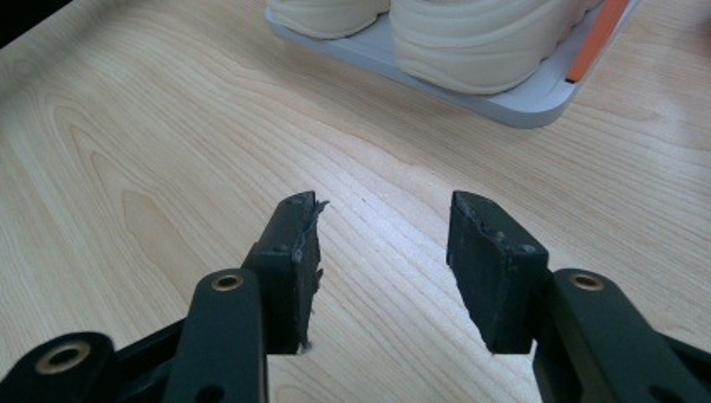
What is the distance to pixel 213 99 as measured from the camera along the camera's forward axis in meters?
0.274

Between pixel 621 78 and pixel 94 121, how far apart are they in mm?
374

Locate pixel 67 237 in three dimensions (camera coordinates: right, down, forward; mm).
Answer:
(-190, 24, 239)

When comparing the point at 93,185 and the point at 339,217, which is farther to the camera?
the point at 93,185

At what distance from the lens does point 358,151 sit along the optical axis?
22.0 cm

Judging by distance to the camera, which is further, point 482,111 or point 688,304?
point 482,111

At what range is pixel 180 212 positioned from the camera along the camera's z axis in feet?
0.748

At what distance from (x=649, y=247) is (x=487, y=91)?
0.105m

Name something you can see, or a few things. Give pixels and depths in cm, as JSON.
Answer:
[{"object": "beige slippers", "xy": [478, 32], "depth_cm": 17.0}, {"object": "grey base tray", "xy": [518, 104], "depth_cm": 19.6}]

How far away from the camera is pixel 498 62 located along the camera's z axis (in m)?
0.182

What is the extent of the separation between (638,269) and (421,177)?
0.105m

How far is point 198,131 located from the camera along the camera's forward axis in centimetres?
26.1

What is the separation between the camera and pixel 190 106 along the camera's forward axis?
0.277m

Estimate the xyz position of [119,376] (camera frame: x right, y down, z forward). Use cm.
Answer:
(-3.9, 2.9, 6.0)

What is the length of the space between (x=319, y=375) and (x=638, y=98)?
218mm

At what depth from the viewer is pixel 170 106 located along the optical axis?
0.283m

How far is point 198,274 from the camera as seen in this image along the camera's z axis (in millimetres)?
203

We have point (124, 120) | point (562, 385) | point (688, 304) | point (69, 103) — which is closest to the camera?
point (562, 385)
